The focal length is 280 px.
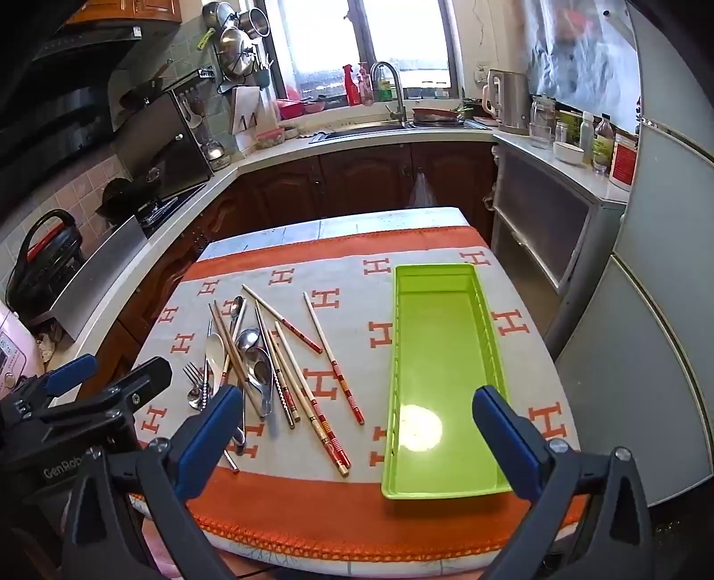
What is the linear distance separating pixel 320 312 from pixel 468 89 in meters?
1.555

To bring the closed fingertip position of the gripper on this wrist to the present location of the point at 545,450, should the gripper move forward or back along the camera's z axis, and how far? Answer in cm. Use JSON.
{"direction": "back", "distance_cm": 6.6}

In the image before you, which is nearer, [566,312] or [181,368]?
[181,368]

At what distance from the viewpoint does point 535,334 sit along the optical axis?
31.1 centimetres

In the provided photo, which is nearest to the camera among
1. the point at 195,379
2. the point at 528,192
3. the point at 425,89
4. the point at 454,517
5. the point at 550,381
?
the point at 454,517

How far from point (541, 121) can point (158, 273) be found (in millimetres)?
1321

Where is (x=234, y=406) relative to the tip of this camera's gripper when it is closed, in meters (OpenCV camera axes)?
(-0.053, 0.005, -0.028)

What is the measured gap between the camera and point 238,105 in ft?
2.851

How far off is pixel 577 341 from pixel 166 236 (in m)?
1.149

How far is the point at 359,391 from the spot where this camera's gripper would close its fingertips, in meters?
0.182

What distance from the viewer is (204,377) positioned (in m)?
0.337

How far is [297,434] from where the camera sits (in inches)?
10.72

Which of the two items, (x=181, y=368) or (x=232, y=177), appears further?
(x=232, y=177)

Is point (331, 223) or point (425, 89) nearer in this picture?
point (331, 223)

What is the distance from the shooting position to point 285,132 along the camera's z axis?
1.197 metres

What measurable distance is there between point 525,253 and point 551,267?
19.6 cm

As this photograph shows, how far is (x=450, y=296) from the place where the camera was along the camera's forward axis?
38.1cm

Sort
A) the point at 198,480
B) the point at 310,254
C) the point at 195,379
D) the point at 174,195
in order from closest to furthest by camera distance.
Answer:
1. the point at 198,480
2. the point at 195,379
3. the point at 310,254
4. the point at 174,195

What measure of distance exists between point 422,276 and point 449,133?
2.738 feet

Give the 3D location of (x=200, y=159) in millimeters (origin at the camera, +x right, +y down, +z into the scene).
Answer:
(-617, -578, 820)

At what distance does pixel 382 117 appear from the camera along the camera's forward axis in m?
1.220

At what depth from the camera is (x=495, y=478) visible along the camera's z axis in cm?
20.0

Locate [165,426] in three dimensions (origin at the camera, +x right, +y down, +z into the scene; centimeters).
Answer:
(-27.2, 16.9, 28.7)

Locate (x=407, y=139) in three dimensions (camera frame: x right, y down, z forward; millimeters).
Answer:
(187, -638, 887)

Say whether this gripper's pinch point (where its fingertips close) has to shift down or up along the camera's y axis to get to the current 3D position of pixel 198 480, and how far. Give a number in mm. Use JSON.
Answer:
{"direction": "down", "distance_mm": 21}

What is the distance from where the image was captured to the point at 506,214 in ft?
3.003

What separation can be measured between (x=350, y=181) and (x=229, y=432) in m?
1.078
